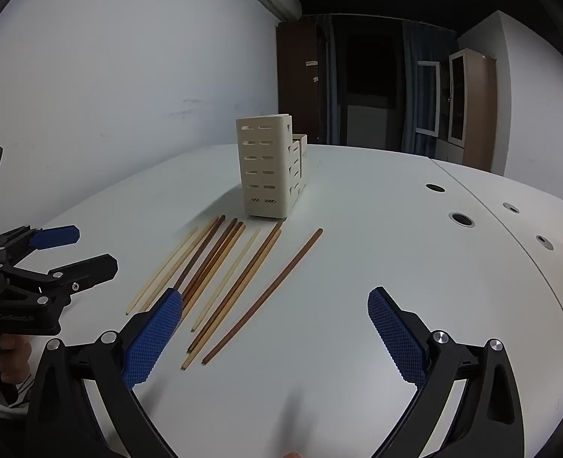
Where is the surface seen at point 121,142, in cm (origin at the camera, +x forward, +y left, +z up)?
(73.1, 64.9, 35.0)

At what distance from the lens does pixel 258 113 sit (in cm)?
183.7

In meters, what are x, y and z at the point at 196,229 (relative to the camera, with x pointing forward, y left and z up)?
(0.361, 0.138, -0.001)

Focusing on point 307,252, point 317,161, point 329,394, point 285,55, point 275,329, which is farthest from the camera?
point 285,55

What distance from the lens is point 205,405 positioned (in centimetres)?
13.0

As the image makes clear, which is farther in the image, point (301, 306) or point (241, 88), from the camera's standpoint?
point (241, 88)

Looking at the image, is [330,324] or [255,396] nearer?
[255,396]

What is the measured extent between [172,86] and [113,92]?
36.1 centimetres

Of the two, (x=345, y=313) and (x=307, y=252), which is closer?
(x=345, y=313)

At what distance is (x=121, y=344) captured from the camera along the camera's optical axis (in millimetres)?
63

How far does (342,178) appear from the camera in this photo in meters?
0.561

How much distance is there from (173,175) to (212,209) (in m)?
0.358

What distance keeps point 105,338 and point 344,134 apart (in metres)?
3.368

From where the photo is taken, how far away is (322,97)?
2195 millimetres

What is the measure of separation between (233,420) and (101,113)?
3.249 feet

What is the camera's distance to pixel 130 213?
43.8 centimetres

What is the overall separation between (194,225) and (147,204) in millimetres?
191

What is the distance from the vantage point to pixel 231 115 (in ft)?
4.825

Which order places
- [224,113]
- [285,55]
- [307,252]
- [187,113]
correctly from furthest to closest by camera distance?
[285,55] → [224,113] → [187,113] → [307,252]

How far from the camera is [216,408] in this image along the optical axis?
12.9 cm

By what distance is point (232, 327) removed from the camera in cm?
19.9

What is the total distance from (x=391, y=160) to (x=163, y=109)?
3.364 ft

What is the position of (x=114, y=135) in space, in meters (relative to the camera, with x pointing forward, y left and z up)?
(0.688, 0.660, 0.371)
